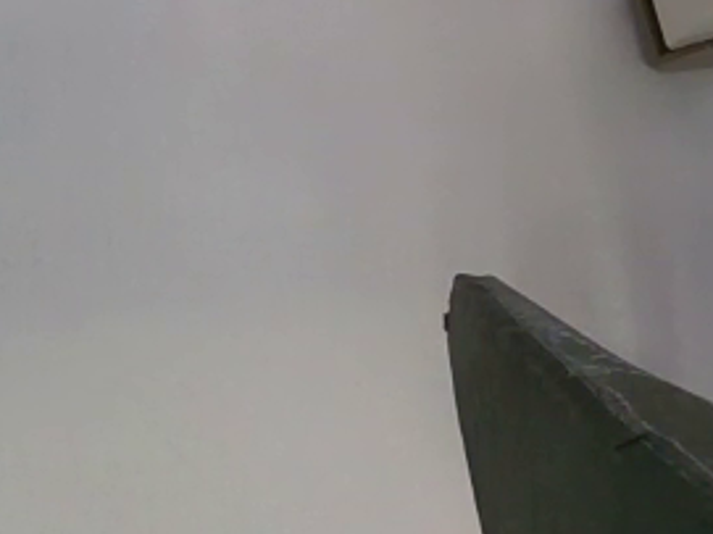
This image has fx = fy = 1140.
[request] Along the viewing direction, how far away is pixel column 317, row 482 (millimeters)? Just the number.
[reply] 254
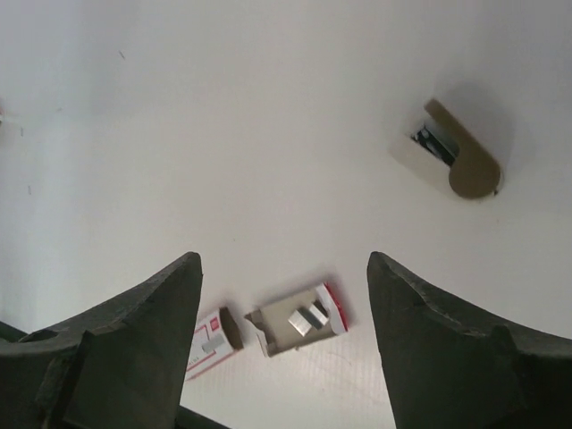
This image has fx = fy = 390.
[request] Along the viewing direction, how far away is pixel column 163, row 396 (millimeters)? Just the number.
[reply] 103
